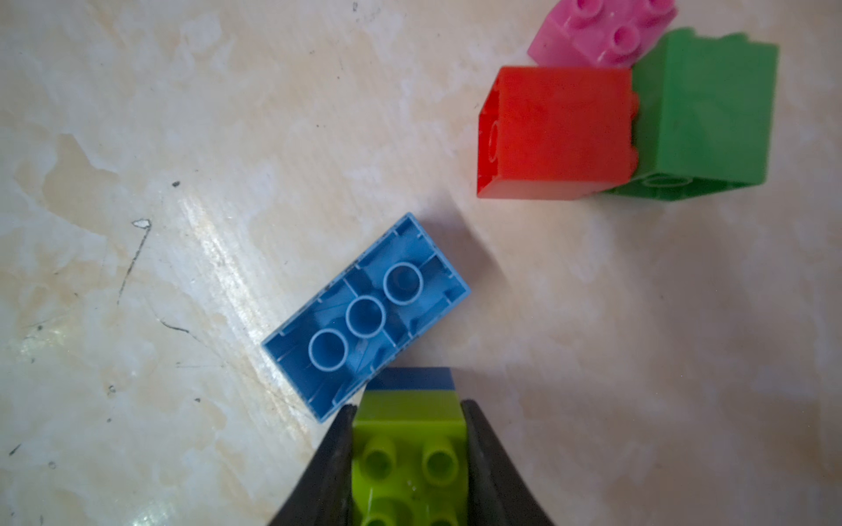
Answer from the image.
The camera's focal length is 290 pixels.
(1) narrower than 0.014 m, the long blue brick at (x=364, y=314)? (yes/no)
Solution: No
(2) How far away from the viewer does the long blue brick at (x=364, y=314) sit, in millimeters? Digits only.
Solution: 97
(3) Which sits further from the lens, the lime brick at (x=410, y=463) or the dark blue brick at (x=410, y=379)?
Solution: dark blue brick
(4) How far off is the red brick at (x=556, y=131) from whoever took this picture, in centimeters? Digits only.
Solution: 8.5
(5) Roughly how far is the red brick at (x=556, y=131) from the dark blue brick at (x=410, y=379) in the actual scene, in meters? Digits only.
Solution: 0.090
